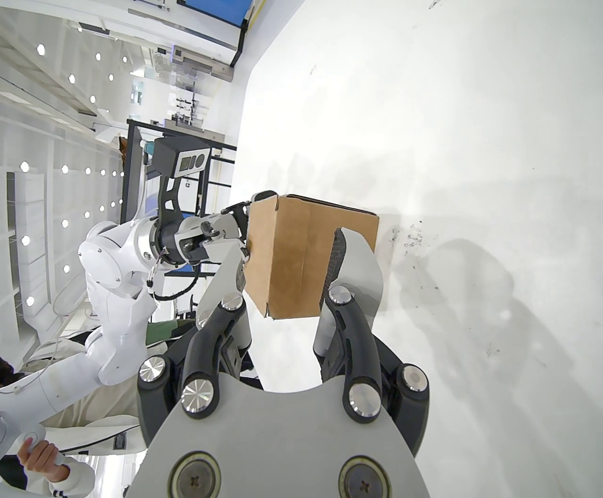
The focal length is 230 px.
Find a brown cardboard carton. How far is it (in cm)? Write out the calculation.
Location: (292, 230)
Endpoints: (305, 316), (315, 200)
Apparent span = sqrt((315 - 305)^2 + (316 - 200)^2) = 116 px
Real span: about 8.2 cm
Distance from the camera = focal length * real span / apparent span = 230 * 8.2 / 116 = 16.3 cm
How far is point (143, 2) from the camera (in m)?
2.873
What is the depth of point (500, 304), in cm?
10.1
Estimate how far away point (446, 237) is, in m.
0.127
